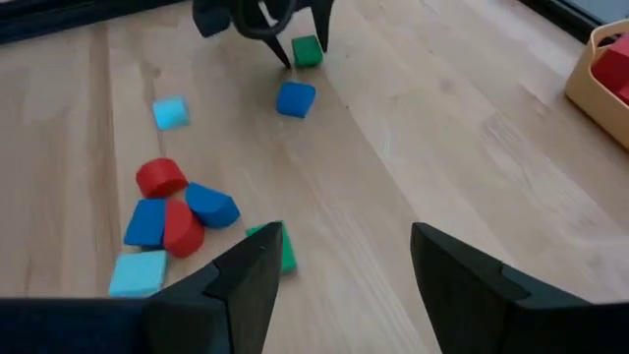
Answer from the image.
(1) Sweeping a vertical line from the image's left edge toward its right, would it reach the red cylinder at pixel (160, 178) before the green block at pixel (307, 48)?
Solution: Yes.
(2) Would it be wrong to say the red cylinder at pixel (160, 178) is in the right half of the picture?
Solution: Yes.
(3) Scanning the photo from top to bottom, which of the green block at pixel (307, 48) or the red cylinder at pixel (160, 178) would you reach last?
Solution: The red cylinder.
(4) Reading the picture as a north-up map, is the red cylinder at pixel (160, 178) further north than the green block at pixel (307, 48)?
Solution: No.
